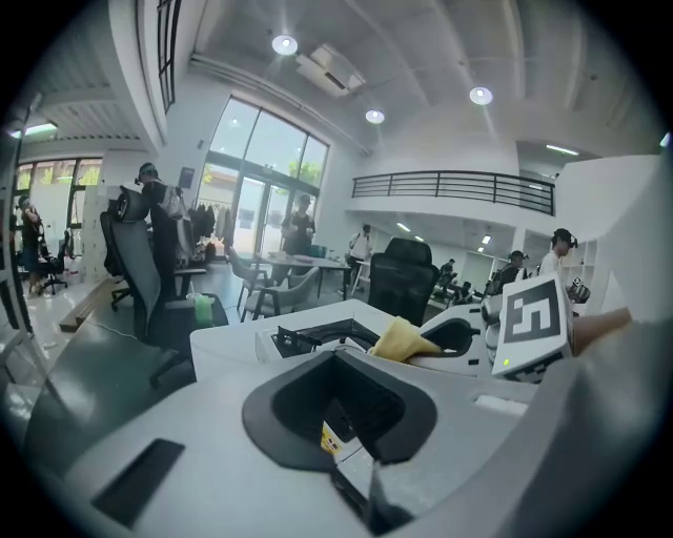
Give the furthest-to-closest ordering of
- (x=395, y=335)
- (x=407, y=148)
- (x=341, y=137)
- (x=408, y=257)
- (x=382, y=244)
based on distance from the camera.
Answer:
(x=382, y=244) > (x=341, y=137) > (x=407, y=148) > (x=408, y=257) > (x=395, y=335)

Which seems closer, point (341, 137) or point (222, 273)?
point (222, 273)

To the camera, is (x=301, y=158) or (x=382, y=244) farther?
(x=382, y=244)

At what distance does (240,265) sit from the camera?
1379 millimetres

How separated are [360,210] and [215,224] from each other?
14.262 ft

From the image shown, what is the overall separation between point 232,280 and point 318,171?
4.162m

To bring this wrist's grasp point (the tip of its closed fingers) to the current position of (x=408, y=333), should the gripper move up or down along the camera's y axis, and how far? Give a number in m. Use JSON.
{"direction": "down", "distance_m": 0.031}

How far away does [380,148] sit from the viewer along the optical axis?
15.008ft

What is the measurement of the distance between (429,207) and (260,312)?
4.493 metres

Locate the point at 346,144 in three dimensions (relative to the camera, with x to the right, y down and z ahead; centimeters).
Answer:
(40.0, -446.5, 471.0)

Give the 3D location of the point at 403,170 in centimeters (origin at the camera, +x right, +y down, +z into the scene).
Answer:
(204.8, -303.2, 410.3)

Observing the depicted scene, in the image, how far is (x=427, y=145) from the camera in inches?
138.61

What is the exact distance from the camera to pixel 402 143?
13.184 ft

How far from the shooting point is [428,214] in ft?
12.543

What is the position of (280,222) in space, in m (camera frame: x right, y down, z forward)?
(-1.581, -1.419, 4.346)

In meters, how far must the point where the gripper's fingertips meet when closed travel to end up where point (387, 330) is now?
0.124

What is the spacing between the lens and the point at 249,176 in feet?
11.235

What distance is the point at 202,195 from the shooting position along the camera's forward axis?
2.824 metres

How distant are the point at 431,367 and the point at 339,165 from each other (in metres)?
5.930

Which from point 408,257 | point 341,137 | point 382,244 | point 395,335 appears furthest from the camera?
point 382,244

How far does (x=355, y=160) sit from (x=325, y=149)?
1227 mm

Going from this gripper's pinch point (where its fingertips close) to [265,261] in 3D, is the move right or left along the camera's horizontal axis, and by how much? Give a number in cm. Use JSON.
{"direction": "left", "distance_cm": 71.4}

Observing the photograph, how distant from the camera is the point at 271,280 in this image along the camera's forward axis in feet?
4.953

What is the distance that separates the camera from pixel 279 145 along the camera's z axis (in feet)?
11.907

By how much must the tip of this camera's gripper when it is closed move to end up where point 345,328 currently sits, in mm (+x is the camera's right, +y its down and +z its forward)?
(16, 77, 239)

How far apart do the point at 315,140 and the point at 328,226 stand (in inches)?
114.81

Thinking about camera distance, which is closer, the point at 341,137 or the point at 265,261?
the point at 265,261
